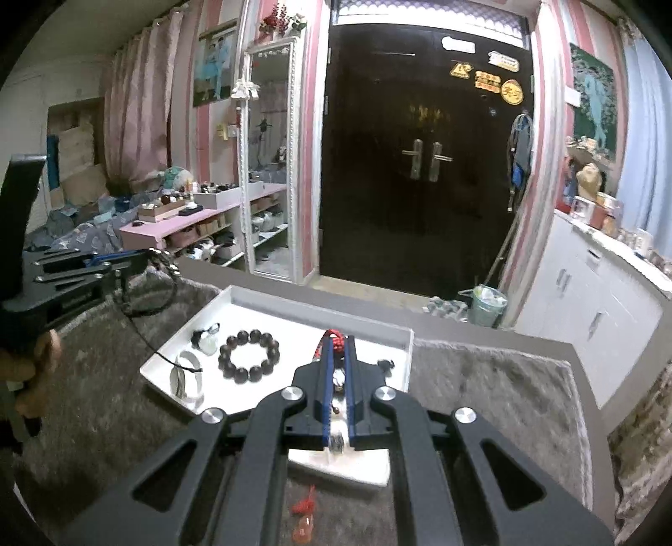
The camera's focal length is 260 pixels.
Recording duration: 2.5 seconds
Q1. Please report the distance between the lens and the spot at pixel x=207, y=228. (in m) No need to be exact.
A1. About 1.5 m

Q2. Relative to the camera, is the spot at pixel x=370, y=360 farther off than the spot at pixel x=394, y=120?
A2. No

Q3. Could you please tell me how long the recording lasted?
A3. The recording lasted 2.5 seconds.

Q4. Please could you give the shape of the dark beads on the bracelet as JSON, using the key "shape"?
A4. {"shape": "round"}

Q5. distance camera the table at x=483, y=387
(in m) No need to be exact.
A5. About 0.3 m

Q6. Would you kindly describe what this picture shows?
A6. A gripper reaches towards a white tray holding a dark beaded bracelet and other small items, in a home with a dark double door, a tall white-framed mirror and pink striped walls.

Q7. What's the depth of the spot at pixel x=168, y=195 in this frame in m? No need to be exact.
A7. About 1.3 m

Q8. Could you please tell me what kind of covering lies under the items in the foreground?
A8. A grey, fuzzy cloth or mat

